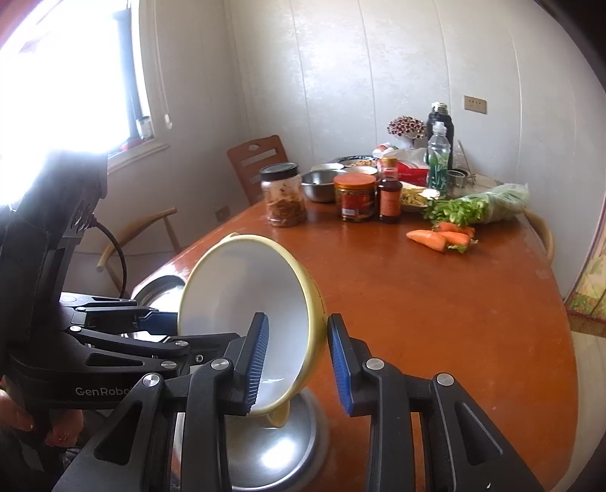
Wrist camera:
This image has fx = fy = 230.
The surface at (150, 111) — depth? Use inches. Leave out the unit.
32.1
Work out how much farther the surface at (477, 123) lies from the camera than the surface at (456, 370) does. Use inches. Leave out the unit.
20.4
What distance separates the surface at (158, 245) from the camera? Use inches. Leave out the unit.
41.8
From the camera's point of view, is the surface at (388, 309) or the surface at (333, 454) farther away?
surface at (388, 309)
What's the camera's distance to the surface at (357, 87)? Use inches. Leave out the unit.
37.3
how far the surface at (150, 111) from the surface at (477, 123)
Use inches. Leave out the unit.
62.9
